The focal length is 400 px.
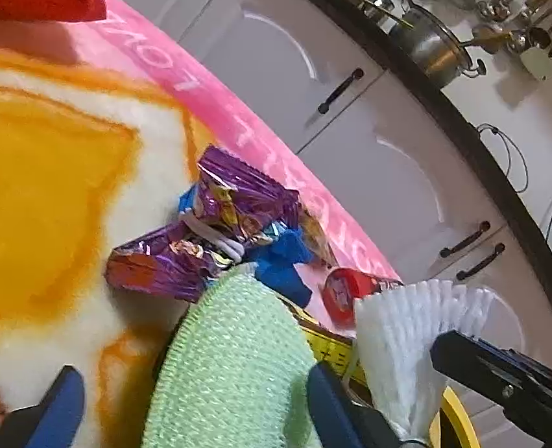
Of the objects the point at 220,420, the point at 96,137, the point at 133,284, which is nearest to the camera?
the point at 220,420

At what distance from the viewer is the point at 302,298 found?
8.01 inches

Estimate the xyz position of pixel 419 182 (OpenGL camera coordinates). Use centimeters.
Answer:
(29.7, 9.0, -78.7)

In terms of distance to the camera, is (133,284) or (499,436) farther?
(499,436)

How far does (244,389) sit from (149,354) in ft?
0.172

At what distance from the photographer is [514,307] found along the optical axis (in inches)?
30.30

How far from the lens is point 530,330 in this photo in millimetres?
762

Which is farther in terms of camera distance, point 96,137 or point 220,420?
point 96,137

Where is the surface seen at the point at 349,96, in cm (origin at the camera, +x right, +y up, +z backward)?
(15.9, 26.2, -78.8)

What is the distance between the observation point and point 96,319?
128mm

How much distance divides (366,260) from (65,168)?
0.273 m

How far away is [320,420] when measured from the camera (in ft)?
0.327

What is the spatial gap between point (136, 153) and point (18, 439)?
16.9cm

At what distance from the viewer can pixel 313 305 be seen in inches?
9.61

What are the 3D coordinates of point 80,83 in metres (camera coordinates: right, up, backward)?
(-0.113, 0.090, -0.213)

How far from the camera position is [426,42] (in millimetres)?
949

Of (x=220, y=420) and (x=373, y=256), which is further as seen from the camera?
(x=373, y=256)

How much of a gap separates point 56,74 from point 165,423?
209 mm

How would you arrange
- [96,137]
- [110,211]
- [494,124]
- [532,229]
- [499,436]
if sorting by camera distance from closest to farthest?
[110,211]
[96,137]
[532,229]
[499,436]
[494,124]

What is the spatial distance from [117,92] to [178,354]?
0.197m

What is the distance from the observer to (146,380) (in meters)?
0.128

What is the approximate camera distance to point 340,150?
0.829 m

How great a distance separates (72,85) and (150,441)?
205mm
